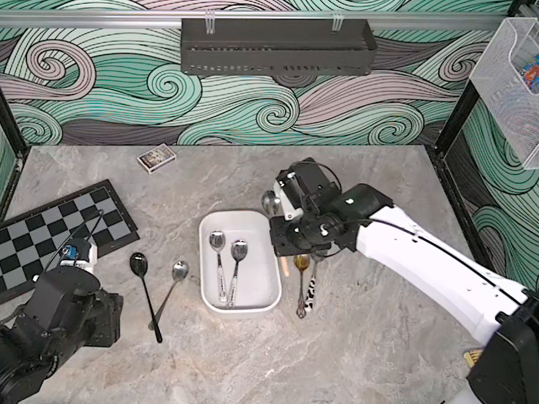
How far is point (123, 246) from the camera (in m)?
1.030
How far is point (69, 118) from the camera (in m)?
1.199
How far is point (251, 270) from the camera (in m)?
0.986
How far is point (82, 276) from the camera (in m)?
0.528
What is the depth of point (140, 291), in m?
0.963
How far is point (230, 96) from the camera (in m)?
1.160
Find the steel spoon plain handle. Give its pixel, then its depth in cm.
(180, 270), 97.3 cm
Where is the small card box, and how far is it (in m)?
(154, 158), 1.191 m
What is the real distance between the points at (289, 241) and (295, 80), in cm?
53.4
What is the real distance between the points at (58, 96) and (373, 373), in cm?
97.5
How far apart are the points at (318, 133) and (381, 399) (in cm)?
69.1
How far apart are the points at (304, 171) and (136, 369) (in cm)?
51.3
